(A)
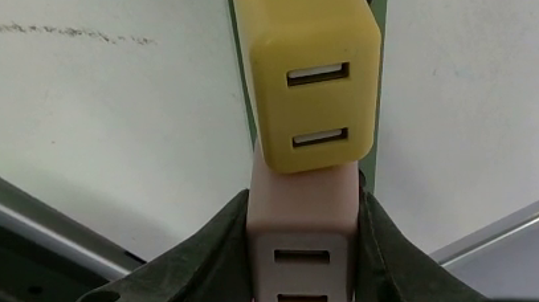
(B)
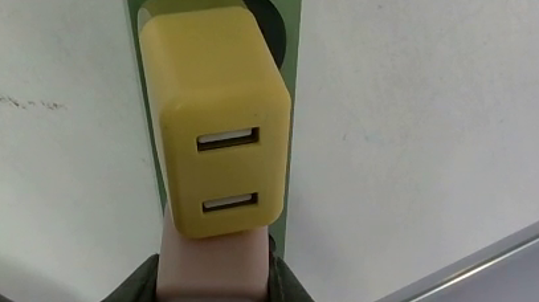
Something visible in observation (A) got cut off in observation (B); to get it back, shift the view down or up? Down
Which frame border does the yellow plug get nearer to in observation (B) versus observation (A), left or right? Left
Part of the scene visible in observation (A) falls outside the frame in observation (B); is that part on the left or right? Left
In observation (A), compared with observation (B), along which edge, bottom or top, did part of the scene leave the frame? Top
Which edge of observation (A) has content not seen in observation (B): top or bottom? Bottom
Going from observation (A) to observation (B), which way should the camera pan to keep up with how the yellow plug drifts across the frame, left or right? Left
